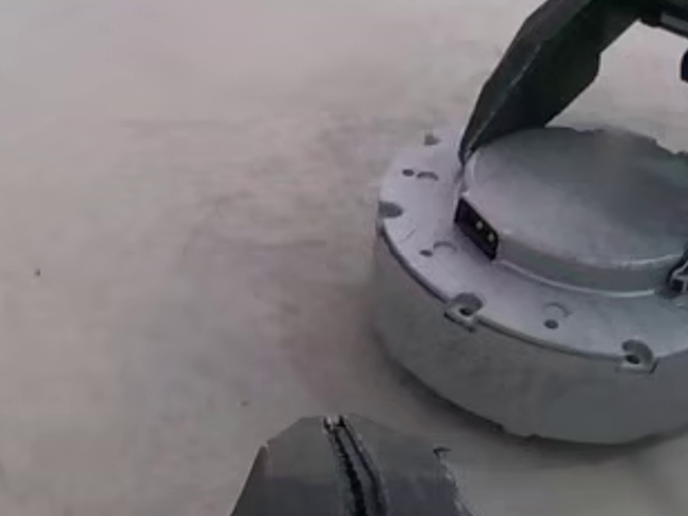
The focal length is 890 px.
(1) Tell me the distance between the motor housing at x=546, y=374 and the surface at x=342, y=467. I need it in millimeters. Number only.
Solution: 112
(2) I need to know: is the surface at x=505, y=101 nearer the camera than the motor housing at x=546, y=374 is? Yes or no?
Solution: No.
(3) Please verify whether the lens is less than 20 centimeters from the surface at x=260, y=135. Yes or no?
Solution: No.
